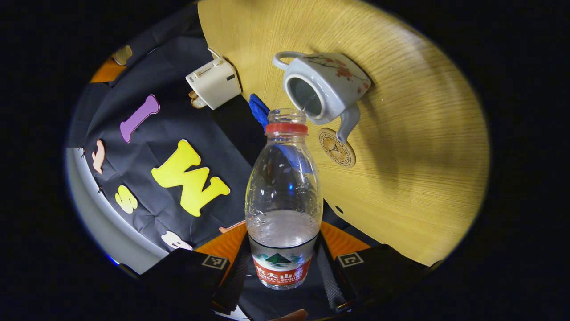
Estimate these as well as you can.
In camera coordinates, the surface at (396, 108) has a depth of 10 cm.
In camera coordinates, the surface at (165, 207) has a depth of 51 cm.
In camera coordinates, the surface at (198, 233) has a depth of 59 cm.
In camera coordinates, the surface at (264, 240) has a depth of 9 cm.
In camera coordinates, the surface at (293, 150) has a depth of 9 cm.
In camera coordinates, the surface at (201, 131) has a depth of 51 cm.
